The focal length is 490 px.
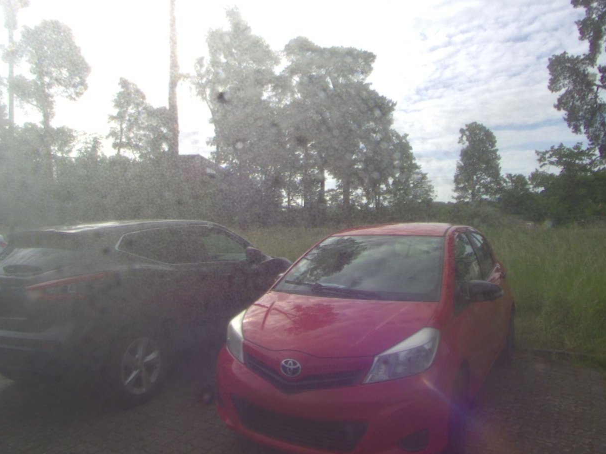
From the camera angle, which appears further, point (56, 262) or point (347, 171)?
point (347, 171)

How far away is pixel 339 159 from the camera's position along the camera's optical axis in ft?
189

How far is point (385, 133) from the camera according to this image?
51.4 meters

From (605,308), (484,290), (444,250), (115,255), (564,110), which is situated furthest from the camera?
(564,110)

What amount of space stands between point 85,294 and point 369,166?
4586 centimetres

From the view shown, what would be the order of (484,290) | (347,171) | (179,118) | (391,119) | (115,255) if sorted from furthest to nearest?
(347,171)
(391,119)
(179,118)
(115,255)
(484,290)

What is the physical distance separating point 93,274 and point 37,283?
1.37ft

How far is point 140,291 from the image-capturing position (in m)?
4.21

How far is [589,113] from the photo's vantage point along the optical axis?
41.9m

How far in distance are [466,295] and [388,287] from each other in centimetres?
132

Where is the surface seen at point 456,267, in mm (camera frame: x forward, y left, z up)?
(3763, -1153, -291)

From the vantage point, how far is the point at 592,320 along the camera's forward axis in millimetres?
6034

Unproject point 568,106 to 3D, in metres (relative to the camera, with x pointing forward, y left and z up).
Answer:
(41.74, -21.93, 9.65)

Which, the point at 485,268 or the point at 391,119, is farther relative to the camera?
the point at 391,119

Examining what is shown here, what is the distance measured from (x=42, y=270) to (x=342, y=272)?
2815 millimetres

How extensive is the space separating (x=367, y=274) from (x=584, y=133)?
140 feet

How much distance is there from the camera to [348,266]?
5.14 meters

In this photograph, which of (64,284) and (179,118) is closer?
(64,284)

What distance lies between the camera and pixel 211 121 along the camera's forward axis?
50.3 m

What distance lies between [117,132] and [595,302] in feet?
229

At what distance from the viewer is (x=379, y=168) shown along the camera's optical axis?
48174mm

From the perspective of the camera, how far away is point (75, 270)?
3828 millimetres

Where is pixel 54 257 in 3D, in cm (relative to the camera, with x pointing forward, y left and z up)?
(407, 211, -25)
